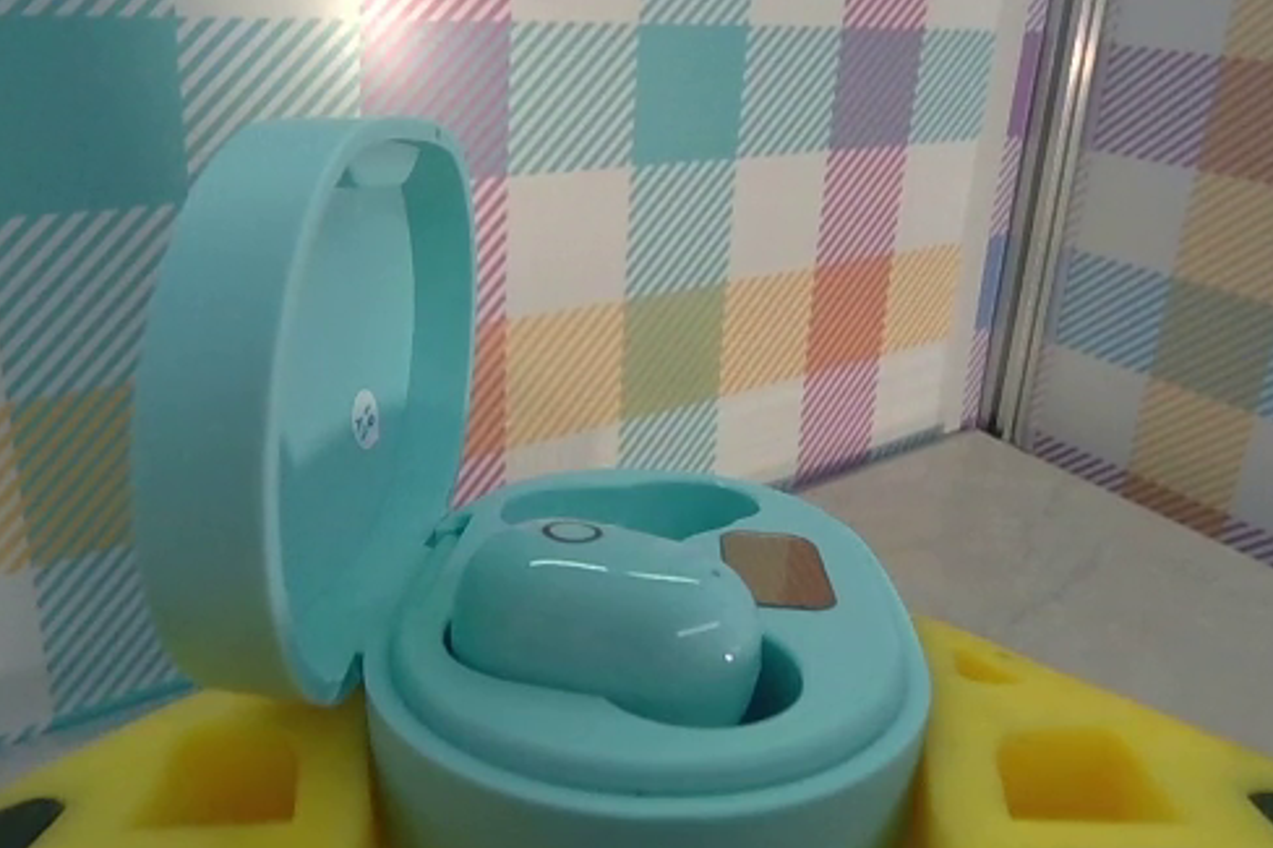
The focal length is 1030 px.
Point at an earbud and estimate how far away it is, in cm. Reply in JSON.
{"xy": [624, 617], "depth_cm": 6.3}
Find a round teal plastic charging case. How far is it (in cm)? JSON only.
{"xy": [288, 303], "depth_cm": 5.3}
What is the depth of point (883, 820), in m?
0.061
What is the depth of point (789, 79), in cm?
70.4
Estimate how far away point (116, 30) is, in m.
0.457
